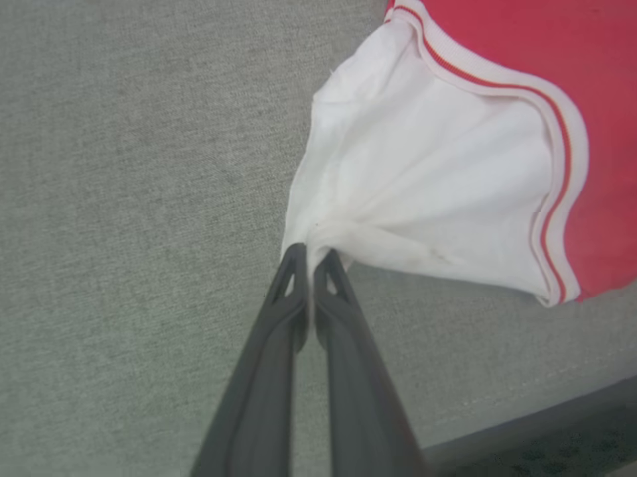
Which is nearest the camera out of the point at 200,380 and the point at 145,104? point at 200,380
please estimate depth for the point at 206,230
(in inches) 5
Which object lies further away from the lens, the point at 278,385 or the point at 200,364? point at 200,364
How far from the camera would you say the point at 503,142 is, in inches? 5
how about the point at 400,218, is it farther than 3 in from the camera Yes.
